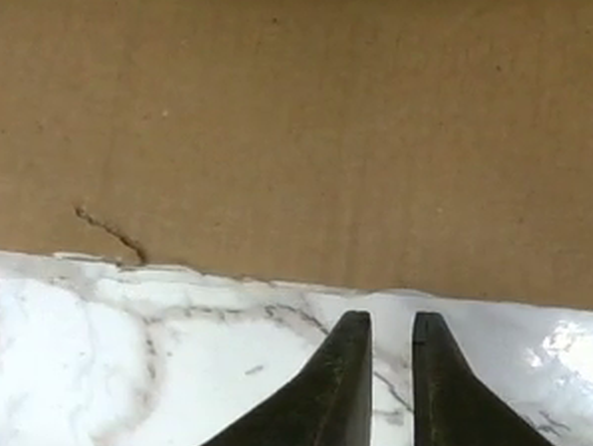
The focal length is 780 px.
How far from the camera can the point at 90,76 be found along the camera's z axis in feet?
0.471

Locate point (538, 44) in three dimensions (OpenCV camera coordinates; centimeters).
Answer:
(3.9, -2.9, 12.3)

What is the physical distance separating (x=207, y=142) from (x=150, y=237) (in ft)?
0.064

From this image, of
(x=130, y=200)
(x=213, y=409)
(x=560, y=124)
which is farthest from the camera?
(x=213, y=409)

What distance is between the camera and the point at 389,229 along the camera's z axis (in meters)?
0.129

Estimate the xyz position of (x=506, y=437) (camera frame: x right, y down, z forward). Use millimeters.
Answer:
(23, 24, 85)

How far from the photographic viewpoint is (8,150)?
14.9 cm

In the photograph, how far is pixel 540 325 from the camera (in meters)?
0.162

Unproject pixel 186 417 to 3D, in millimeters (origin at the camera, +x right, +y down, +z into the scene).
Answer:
(-26, 46, 193)

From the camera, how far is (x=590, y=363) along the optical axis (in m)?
0.161

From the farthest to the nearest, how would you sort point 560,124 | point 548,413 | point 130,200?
point 548,413 → point 130,200 → point 560,124

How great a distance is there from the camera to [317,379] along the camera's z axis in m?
0.109

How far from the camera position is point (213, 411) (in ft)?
0.625

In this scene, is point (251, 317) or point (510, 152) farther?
point (251, 317)

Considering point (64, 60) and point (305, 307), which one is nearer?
point (64, 60)

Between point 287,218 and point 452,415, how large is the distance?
0.053 m

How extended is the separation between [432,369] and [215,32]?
0.224 ft

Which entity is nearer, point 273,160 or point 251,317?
point 273,160

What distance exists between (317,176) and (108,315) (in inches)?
3.15

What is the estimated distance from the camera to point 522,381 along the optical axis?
167 mm

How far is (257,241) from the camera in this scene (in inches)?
5.34

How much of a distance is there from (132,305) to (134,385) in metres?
0.021
